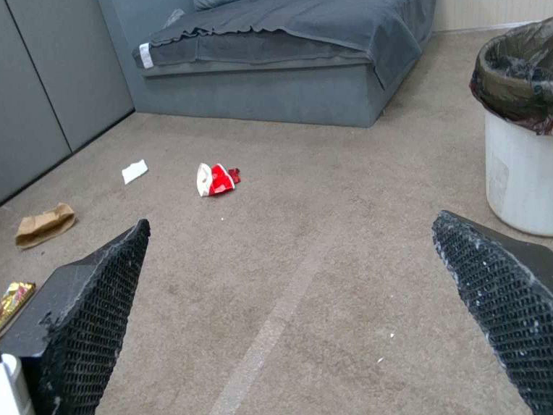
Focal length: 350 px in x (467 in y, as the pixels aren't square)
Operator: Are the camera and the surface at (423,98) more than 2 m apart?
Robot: no
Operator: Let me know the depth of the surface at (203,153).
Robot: around 1.34 m
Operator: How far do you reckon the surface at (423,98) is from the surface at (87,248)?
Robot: around 1.17 m
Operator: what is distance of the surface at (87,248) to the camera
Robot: around 1.08 m
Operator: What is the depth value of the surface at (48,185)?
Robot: around 1.46 m
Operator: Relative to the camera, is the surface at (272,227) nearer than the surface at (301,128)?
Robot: yes
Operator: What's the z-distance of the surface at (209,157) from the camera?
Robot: around 1.31 m
